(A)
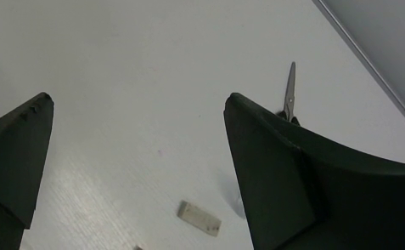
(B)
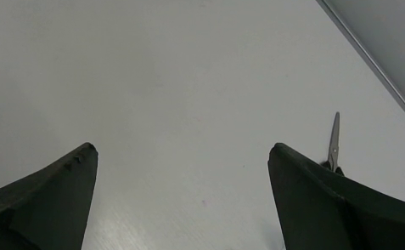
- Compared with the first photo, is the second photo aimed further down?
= no
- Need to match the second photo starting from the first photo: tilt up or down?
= up
